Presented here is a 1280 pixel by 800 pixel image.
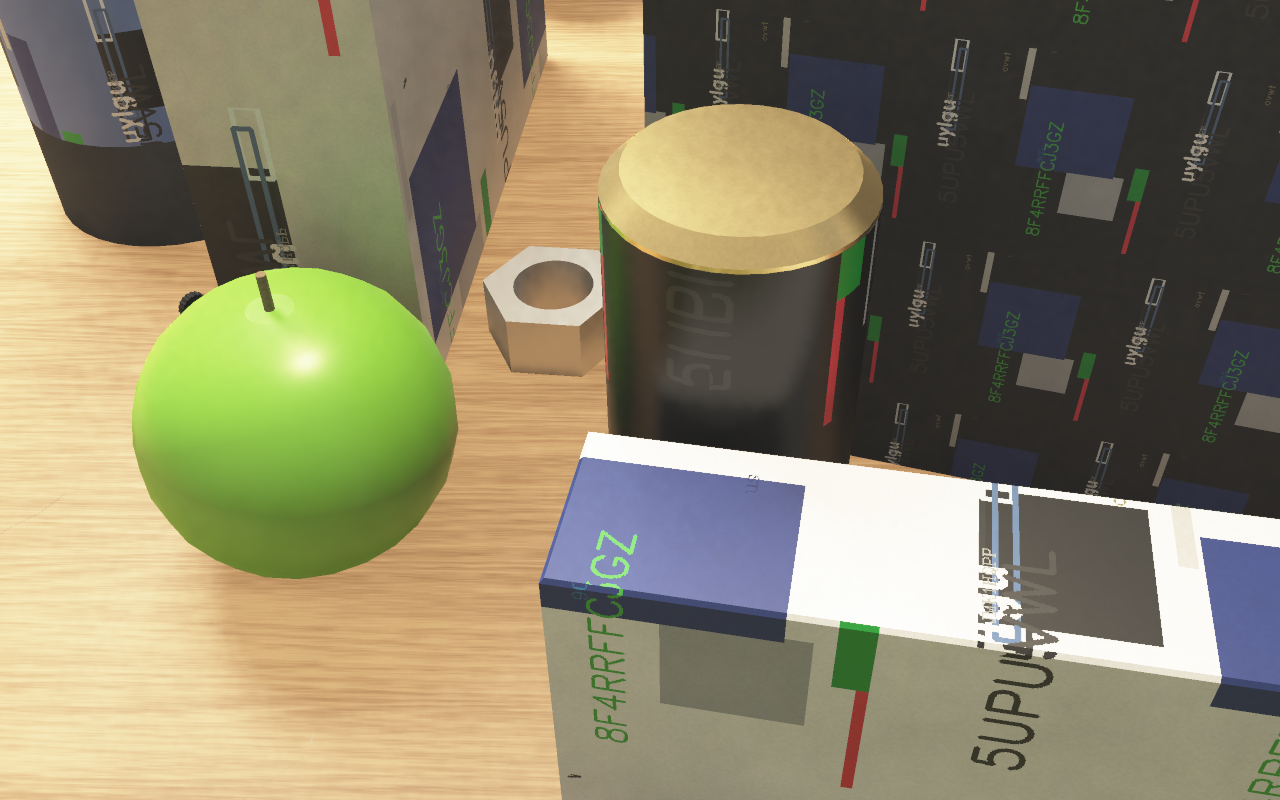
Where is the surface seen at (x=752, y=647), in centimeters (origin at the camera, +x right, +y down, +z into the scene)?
(1.9, 4.3, 22.4)

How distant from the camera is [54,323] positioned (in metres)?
0.423

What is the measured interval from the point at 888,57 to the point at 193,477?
0.602 ft

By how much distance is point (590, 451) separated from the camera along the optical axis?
24.7 cm

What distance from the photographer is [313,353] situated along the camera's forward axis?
0.300 metres

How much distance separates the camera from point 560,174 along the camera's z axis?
0.484 m

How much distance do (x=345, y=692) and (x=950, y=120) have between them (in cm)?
19.6

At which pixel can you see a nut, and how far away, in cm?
(544, 330), 38.8 cm

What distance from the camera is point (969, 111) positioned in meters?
0.291

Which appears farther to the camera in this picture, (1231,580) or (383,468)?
(383,468)

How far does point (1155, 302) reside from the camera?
1.013ft

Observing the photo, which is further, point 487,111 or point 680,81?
point 487,111

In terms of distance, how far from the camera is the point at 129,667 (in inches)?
12.68

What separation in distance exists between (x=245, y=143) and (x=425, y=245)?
5.8 cm

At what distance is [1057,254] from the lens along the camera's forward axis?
1.012 ft

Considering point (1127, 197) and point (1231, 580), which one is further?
point (1127, 197)

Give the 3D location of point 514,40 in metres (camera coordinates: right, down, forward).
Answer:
(-0.046, -0.133, 0.480)

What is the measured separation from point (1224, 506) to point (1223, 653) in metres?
0.146
